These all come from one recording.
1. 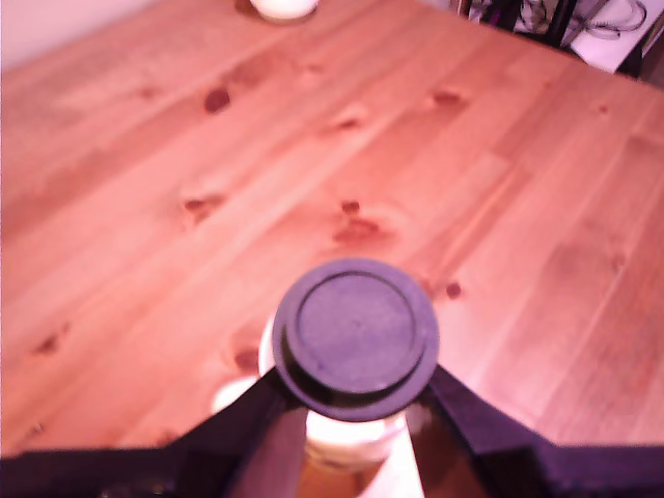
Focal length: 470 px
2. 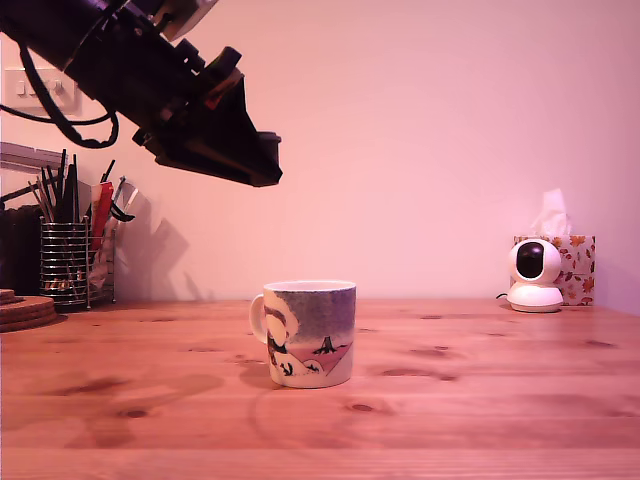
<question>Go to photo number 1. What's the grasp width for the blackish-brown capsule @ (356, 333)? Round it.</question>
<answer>4 centimetres.</answer>
